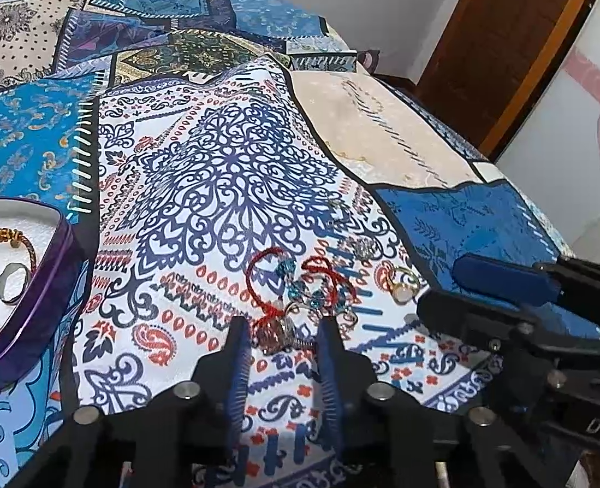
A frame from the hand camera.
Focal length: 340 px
[INFO] the point at (27, 321) camera depth: 0.107 meters.
[INFO] real distance the point at (27, 321) to the point at (463, 221): 0.268 meters.
[INFO] 3D distance between the point at (171, 260) and the point at (544, 139): 1.240 meters.
